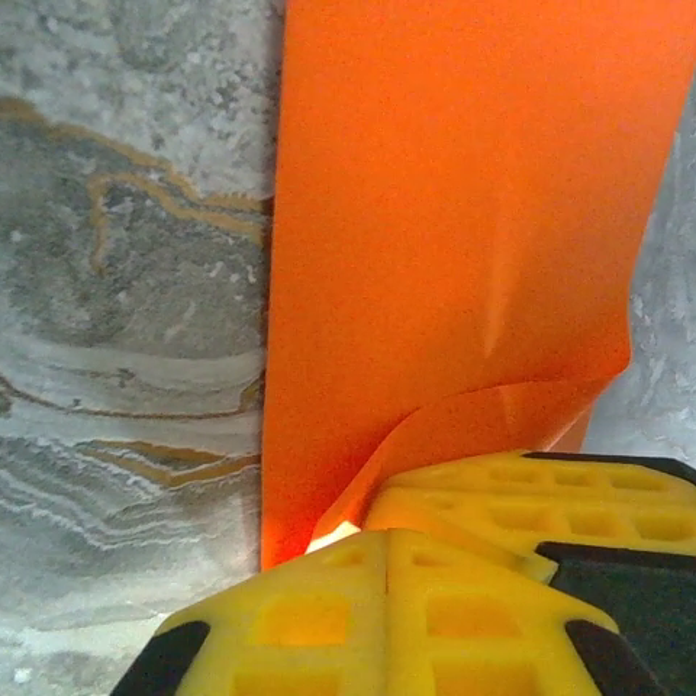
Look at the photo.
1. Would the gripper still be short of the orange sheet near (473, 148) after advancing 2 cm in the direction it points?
Yes.
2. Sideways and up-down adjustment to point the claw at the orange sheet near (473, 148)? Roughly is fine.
1 cm to the right, 6 cm up.
